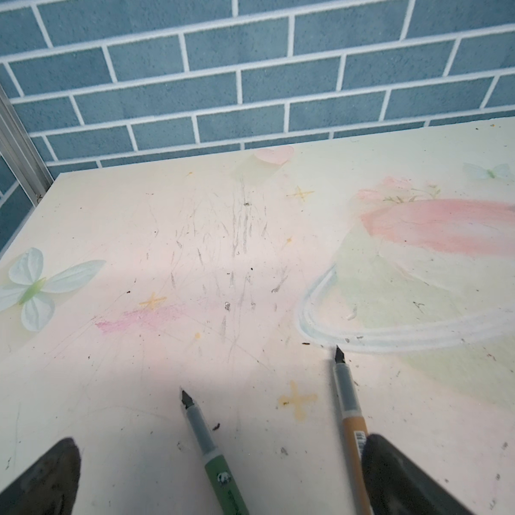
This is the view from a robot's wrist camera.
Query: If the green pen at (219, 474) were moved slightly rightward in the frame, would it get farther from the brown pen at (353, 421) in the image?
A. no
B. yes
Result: A. no
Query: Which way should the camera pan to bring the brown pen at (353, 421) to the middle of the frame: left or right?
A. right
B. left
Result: A. right
